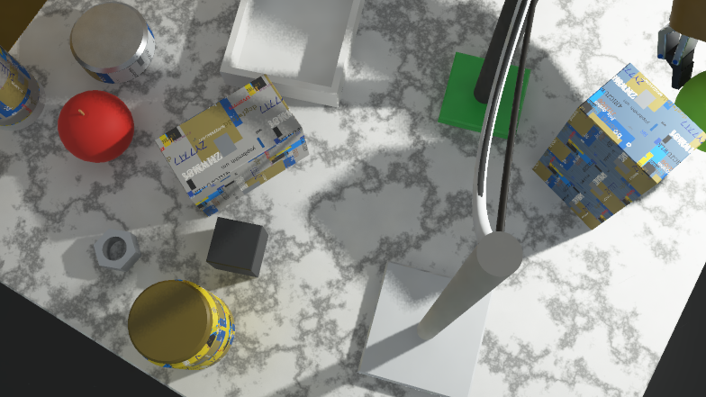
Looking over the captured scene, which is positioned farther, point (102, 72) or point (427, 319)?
point (102, 72)

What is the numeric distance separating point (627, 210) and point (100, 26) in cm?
58.8

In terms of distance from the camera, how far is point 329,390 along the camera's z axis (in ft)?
2.292

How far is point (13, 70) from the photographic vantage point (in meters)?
0.716

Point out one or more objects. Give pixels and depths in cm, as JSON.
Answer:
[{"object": "jar", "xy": [180, 325], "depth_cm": 61.2}, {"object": "cube", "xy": [237, 247], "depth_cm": 69.1}, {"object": "can", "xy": [113, 42], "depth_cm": 76.2}, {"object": "box", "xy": [617, 147], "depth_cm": 57.7}]

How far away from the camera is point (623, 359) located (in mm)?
699

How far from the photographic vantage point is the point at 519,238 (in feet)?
2.405

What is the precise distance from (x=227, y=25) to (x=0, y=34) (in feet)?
1.337

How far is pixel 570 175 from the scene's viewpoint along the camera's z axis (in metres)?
0.684

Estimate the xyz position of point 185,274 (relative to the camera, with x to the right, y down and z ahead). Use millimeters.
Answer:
(-171, 78, 732)

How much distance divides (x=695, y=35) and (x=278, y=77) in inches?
15.49

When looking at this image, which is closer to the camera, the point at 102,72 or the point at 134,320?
the point at 134,320

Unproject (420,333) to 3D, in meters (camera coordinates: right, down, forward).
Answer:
(0.063, 0.127, 0.672)

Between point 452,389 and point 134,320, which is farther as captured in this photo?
point 452,389

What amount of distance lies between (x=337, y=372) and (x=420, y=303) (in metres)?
0.107

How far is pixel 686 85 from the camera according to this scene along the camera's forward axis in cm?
65.5

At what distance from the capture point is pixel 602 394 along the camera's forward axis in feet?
2.269

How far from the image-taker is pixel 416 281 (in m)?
0.709
